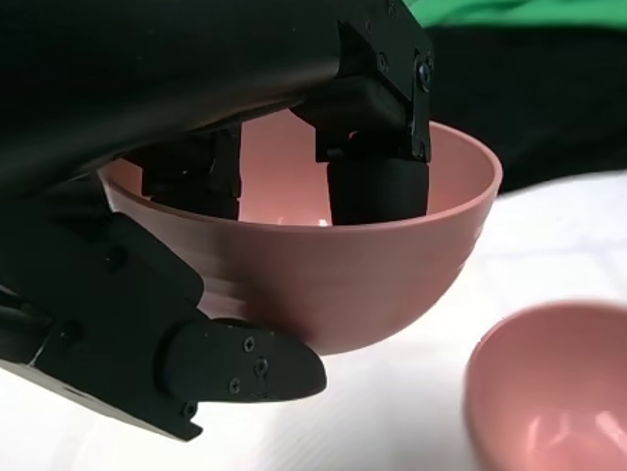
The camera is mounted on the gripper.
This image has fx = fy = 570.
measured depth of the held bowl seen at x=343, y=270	128 mm
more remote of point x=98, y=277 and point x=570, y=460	Point x=570, y=460
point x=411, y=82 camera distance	129 mm
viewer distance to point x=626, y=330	261 mm
